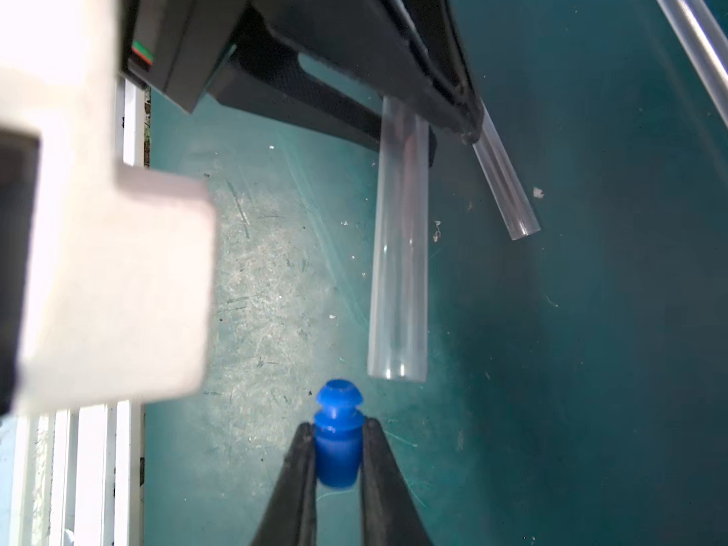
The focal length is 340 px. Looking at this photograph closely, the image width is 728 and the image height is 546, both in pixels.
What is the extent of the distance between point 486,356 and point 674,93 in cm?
18.0

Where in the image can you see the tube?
[399,243]

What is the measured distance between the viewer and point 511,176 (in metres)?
0.211

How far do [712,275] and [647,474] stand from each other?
10.2 cm

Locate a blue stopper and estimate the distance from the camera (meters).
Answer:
[336,440], 0.087 meters

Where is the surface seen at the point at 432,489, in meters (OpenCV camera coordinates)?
(0.036, 0.110, 0.195)

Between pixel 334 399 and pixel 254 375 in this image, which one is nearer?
pixel 334 399

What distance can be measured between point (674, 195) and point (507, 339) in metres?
0.118

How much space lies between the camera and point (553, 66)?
0.711 ft

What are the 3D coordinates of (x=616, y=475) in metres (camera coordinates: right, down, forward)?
(0.126, 0.095, 0.190)

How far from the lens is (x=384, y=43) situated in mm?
78

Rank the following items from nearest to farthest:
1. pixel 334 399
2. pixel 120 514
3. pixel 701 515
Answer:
pixel 334 399 < pixel 701 515 < pixel 120 514

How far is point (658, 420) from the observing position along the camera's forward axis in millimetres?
191

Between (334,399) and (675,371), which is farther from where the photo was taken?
(675,371)

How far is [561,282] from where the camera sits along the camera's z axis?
20.2cm

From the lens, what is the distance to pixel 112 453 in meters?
0.211

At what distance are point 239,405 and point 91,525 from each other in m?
0.121

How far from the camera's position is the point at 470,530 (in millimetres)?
191

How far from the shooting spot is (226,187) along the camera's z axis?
226 millimetres
